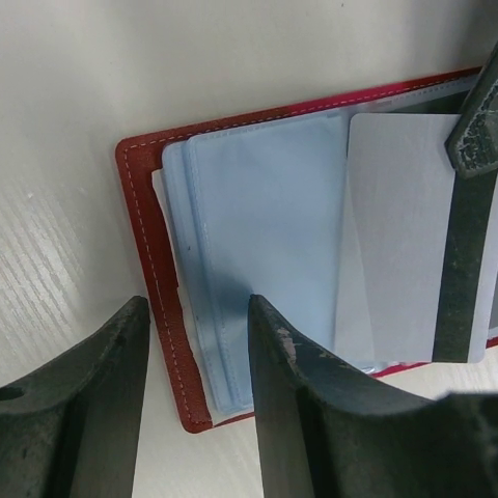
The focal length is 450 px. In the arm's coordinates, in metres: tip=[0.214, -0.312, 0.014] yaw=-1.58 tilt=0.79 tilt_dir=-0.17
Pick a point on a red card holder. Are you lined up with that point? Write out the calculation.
Red card holder: pixel (139, 149)
Going straight down, the gripper lands at: (197, 306)
Gap right in the image ≈ -0.018 m
Gap up in the image ≈ 0.051 m
Image right, in the arm's axes = (cos(yaw), sin(yaw)) = (cos(-1.58), sin(-1.58)) = (-0.009, -1.000)
Image up, in the arm's axes = (-sin(yaw), cos(yaw)) = (1.000, -0.009)
Move = gap right × image right + gap up × image up = -0.018 × (-0.009, -1.000) + 0.051 × (1.000, -0.009) = (0.051, 0.018) m
Goal = tip + move = (0.214, -0.312) + (0.051, 0.018) = (0.265, -0.294) m
Distance to move = √(0.051² + 0.018²) = 0.054 m
Lined up (within 0.02 m)? 0.054 ≥ 0.02, so no
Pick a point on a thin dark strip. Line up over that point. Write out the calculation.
Thin dark strip: pixel (475, 189)
Going straight down, the gripper lands at: (197, 306)
Gap right in the image ≈ 0.093 m
Gap up in the image ≈ 0.038 m
Image right, in the arm's axes = (cos(yaw), sin(yaw)) = (cos(-1.58), sin(-1.58)) = (-0.009, -1.000)
Image up, in the arm's axes = (-sin(yaw), cos(yaw)) = (1.000, -0.009)
Move = gap right × image right + gap up × image up = 0.093 × (-0.009, -1.000) + 0.038 × (1.000, -0.009) = (0.037, -0.093) m
Goal = tip + move = (0.214, -0.312) + (0.037, -0.093) = (0.251, -0.405) m
Distance to move = √(0.037² + (-0.093)²) = 0.100 m
Lined up before moving (within 0.02 m)? 0.100 ≥ 0.02, so no
